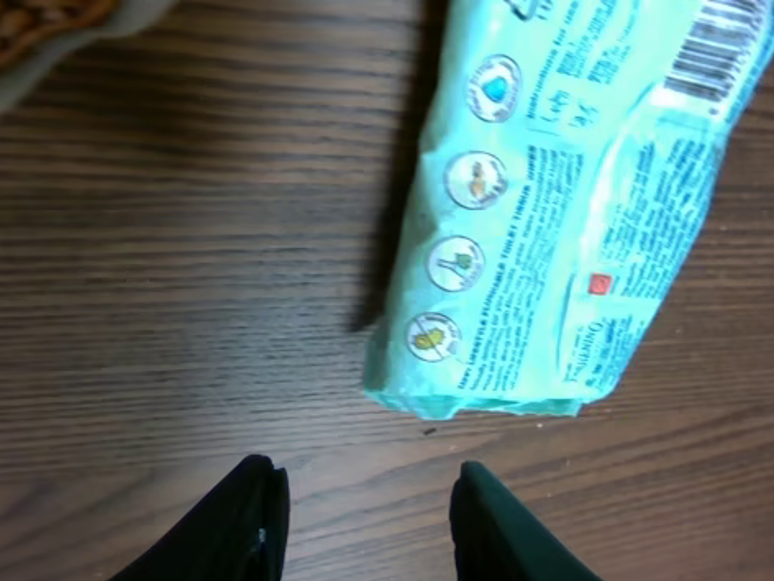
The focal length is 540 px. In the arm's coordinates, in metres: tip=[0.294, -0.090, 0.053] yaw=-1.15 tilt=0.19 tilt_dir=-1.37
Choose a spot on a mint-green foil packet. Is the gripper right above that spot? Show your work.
Mint-green foil packet: at (596, 91)
Going straight down, the gripper lands at: (321, 310)
Gap right in the picture: about 0.058 m
Gap up in the picture: about 0.061 m
Picture right, in the arm's axes = (cos(yaw), sin(yaw)) = (cos(-1.15), sin(-1.15)) = (0.408, -0.913)
Picture up, in the arm's axes = (-sin(yaw), cos(yaw)) = (0.913, 0.408)
Move = gap right * picture right + gap up * picture up = 0.058 * (0.408, -0.913) + 0.061 * (0.913, 0.408) = (0.079, -0.028) m
Target = tip + move = (0.294, -0.090) + (0.079, -0.028) = (0.373, -0.118) m
Length of the move = sqrt(0.079^2 + (-0.028)^2) = 0.084 m
Lined up (within 0.02 m)? 0.084 >= 0.02, so no
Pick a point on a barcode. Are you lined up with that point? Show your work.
Barcode: at (712, 63)
Going straight down, the gripper lands at: (321, 310)
Gap right in the picture: about 0.083 m
Gap up in the picture: about 0.066 m
Picture right, in the arm's axes = (cos(yaw), sin(yaw)) = (cos(-1.15), sin(-1.15)) = (0.408, -0.913)
Picture up, in the arm's axes = (-sin(yaw), cos(yaw)) = (0.913, 0.408)
Move = gap right * picture right + gap up * picture up = 0.083 * (0.408, -0.913) + 0.066 * (0.913, 0.408) = (0.094, -0.049) m
Target = tip + move = (0.294, -0.090) + (0.094, -0.049) = (0.388, -0.139) m
Length of the move = sqrt(0.094^2 + (-0.049)^2) = 0.106 m
Lined up (within 0.02 m)? 0.106 >= 0.02, so no
